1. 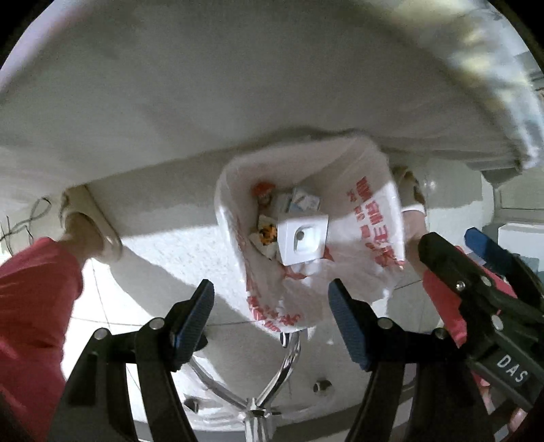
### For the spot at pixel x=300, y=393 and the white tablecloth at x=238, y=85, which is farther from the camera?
the spot at pixel x=300, y=393

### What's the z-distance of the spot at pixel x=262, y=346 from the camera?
46.9 centimeters

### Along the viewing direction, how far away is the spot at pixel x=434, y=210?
53.0 centimeters

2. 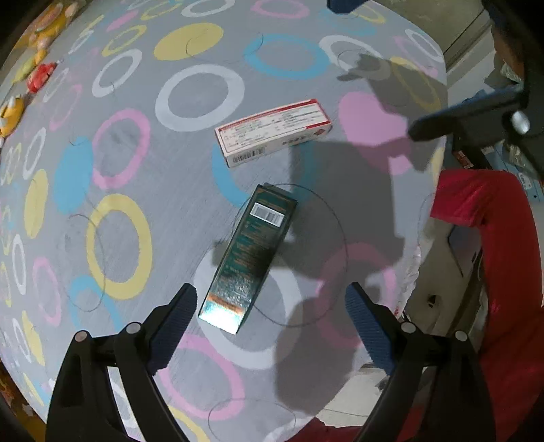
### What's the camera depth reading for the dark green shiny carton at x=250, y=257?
15.8 centimeters

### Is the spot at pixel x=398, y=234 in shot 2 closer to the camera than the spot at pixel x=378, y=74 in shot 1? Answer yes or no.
no

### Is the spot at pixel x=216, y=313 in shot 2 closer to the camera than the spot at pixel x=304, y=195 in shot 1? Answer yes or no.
yes

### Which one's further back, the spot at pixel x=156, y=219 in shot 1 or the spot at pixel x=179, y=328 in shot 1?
the spot at pixel x=156, y=219 in shot 1

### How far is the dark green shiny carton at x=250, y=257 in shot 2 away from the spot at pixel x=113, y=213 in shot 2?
15.7 centimeters

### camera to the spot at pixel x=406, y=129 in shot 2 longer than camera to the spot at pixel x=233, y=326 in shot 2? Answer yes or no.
yes

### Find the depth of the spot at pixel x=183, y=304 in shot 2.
9.4 centimeters

